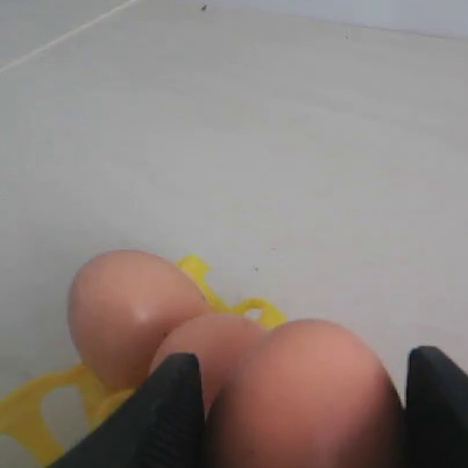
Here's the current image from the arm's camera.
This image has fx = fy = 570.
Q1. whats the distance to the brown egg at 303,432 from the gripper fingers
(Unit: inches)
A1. 1 in

